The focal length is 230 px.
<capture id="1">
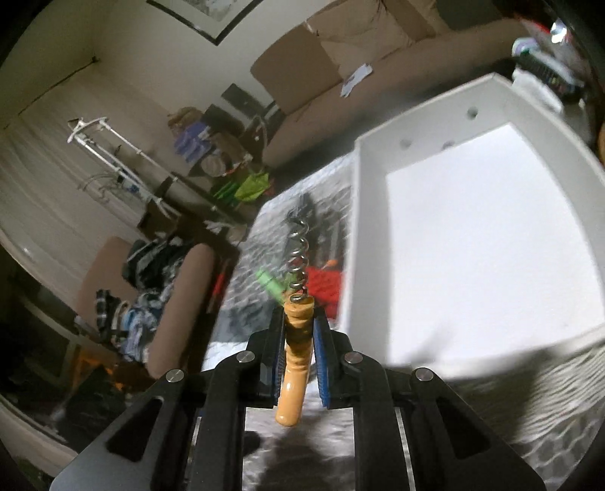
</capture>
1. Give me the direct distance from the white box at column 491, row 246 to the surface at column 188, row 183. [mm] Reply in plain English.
That's roughly 1589 mm.
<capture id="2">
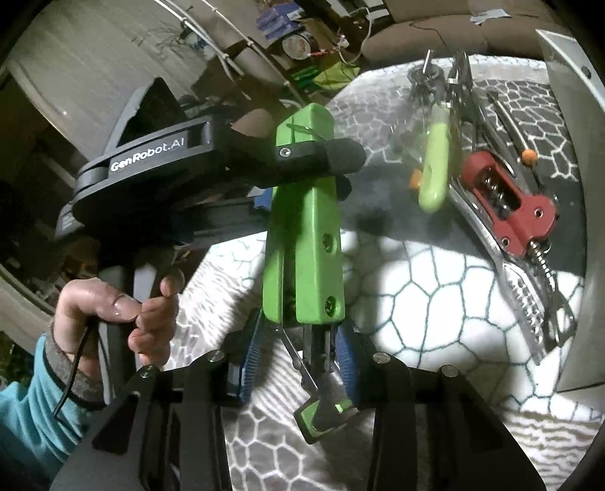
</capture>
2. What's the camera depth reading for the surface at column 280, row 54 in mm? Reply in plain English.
1296 mm.
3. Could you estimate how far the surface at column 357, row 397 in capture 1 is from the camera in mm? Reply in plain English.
Looks like 65 mm.
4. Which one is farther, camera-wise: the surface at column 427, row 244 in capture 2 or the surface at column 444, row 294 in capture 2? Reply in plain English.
The farther one is the surface at column 427, row 244 in capture 2.
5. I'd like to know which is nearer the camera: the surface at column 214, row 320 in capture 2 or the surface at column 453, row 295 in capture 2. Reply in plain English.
That's the surface at column 453, row 295 in capture 2.
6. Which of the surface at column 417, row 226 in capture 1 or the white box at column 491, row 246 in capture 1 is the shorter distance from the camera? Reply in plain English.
Closer: the white box at column 491, row 246 in capture 1
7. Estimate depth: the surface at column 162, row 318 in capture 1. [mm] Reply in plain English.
It's roughly 918 mm from the lens.
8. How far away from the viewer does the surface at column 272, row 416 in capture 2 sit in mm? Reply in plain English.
It's roughly 149 mm from the lens.
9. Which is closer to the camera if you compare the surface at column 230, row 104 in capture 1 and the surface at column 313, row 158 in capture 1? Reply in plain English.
The surface at column 313, row 158 in capture 1 is closest.
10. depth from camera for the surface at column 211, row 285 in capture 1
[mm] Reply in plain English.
I'd estimate 1047 mm.
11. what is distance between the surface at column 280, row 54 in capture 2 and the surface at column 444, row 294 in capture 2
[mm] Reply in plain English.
Around 1936 mm, point to point.
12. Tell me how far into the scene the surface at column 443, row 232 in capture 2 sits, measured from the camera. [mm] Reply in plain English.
About 148 mm from the camera.
